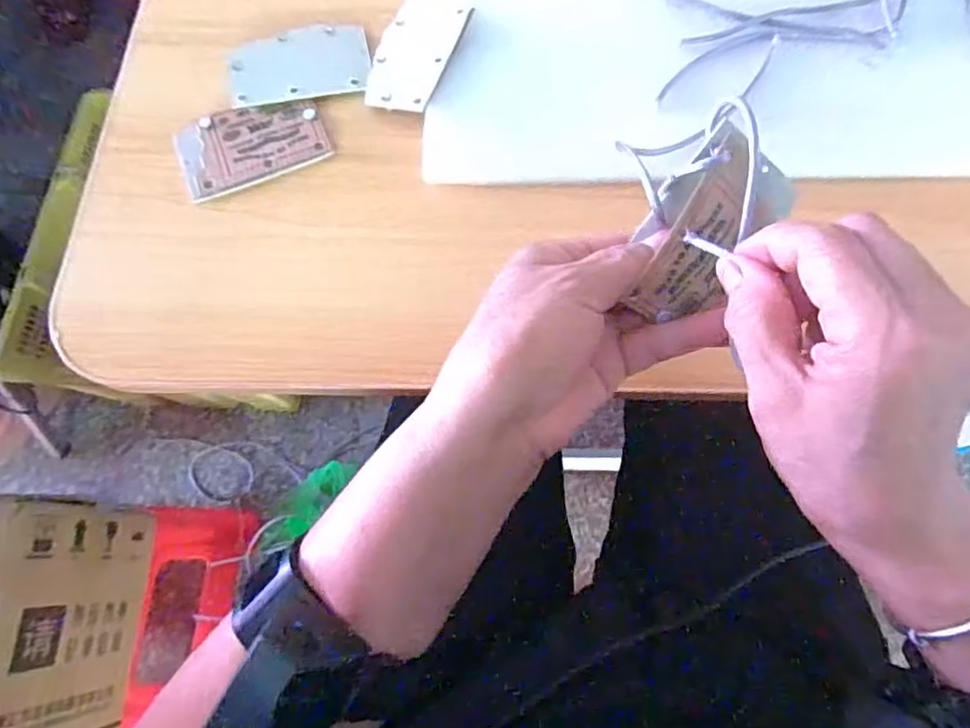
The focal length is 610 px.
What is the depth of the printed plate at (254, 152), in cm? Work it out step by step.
Endpoints: (181, 168), (322, 119)
Real size ≈ 8.9 cm
Size in pixels = √((322 - 181)² + (168 - 119)²) = 149 px
Depth = focal length · real size / size in pixels = 610 · 8.9 / 149 = 36.4 cm
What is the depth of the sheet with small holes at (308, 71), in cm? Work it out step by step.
Endpoints: (228, 75), (370, 56)
Real size ≈ 8.9 cm
Size in pixels = √((370 - 228)² + (75 - 56)²) = 143 px
Depth = focal length · real size / size in pixels = 610 · 8.9 / 143 = 38.0 cm
